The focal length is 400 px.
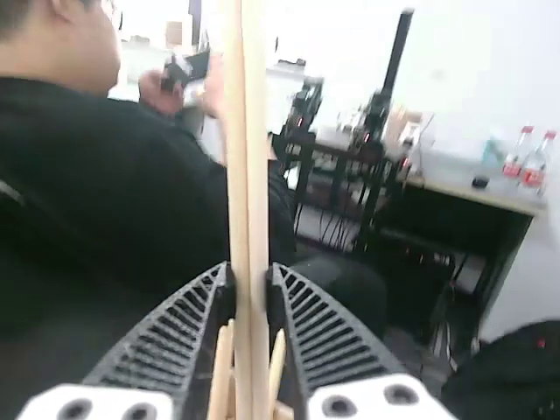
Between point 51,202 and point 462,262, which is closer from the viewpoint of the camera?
point 51,202

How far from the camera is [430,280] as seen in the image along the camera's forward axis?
1.388 meters

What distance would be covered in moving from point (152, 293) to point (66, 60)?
274 mm

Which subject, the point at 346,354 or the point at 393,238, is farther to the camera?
the point at 393,238

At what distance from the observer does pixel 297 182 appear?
4.314 feet

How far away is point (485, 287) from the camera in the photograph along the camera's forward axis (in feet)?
4.571

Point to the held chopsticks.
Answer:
(242, 131)

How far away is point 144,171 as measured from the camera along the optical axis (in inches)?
15.61

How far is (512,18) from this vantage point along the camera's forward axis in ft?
4.781

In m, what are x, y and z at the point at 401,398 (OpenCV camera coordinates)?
(0.024, 0.037, 0.076)

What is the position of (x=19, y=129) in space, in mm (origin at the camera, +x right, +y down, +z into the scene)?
(-228, -66, 356)

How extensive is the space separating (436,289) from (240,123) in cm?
143.2

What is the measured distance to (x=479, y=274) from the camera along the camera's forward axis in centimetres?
139.1

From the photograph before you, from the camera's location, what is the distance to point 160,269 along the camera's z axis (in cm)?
41.8

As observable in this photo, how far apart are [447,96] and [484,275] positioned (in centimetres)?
72.6

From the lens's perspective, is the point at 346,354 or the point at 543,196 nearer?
the point at 346,354

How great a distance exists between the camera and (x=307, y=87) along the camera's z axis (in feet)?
4.077

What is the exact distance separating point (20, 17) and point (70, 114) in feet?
0.431
